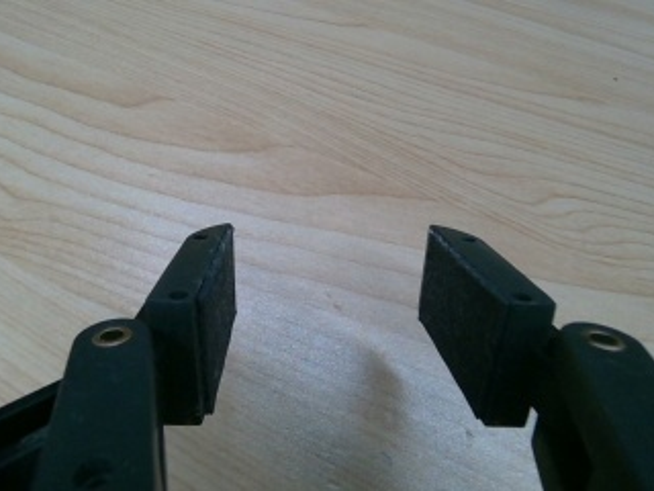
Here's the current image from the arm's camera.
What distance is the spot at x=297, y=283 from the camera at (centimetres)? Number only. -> 13.1
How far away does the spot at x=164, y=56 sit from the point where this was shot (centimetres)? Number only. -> 18.5
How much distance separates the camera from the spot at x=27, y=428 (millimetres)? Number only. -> 60
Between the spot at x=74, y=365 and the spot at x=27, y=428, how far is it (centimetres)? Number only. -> 1.3
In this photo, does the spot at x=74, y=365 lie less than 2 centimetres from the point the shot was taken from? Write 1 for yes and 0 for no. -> 0
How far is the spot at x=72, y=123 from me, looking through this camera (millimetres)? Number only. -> 156
